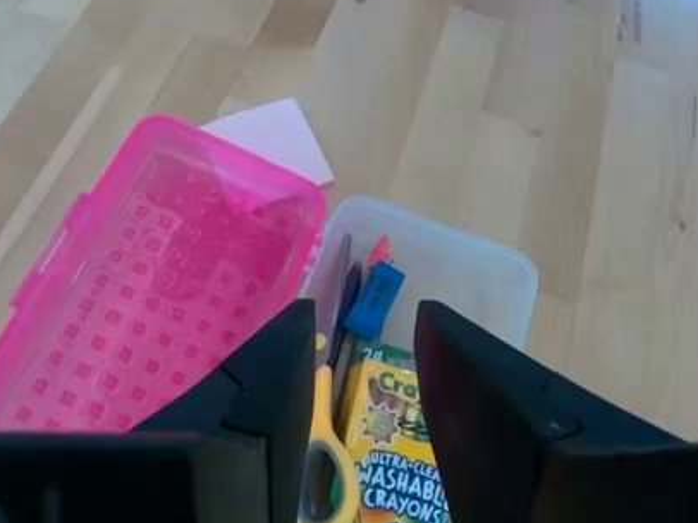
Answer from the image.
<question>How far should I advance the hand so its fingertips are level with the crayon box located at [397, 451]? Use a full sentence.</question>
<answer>In the gripper's forward direction, the gap from the tips to the crayon box located at [397, 451] measures 13.4 centimetres.</answer>
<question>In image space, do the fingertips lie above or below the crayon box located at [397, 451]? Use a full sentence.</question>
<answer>The fingertips appear above the crayon box located at [397, 451] in the 2D image.</answer>
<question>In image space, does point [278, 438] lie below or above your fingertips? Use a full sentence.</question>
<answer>Point [278, 438] appears below the fingertips in the picture.</answer>
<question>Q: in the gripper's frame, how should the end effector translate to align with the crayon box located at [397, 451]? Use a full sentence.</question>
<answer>To aim the arm at the crayon box located at [397, 451], jog it 3.1 centimetres to the right and 14.8 centimetres down.</answer>
